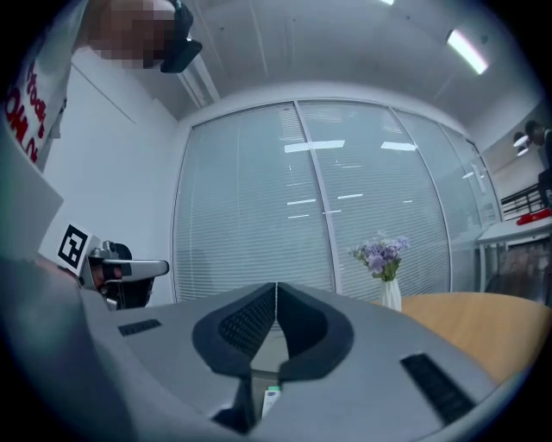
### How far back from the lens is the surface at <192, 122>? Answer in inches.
43.5 inches

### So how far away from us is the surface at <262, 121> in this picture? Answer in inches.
38.5 inches

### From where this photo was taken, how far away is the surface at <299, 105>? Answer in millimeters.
974 millimeters

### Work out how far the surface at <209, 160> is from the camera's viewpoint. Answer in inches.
37.7 inches

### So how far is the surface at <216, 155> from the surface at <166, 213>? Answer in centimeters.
61.9 centimeters

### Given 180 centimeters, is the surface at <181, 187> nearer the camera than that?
yes

